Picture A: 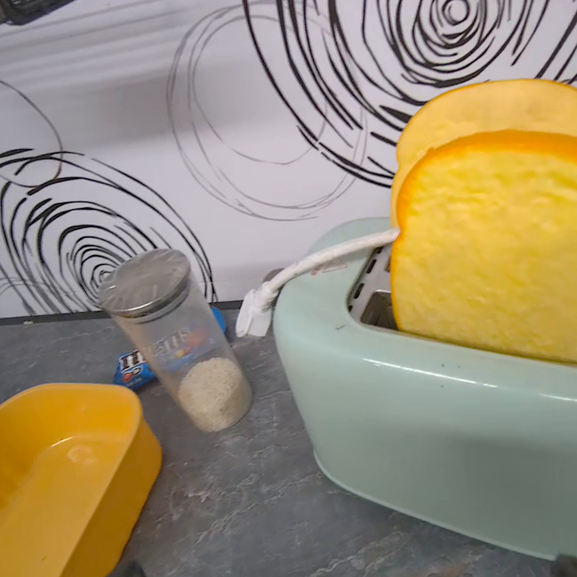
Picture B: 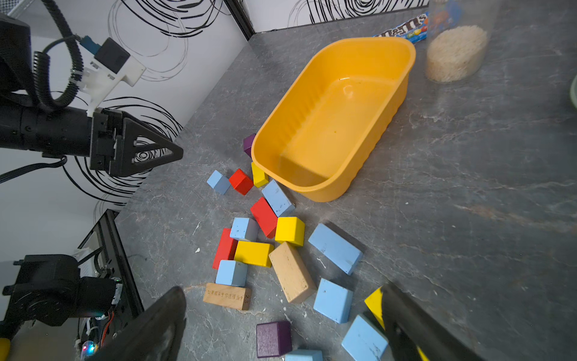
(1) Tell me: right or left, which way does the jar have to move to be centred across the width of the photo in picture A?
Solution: Right.
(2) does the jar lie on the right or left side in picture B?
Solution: Right.
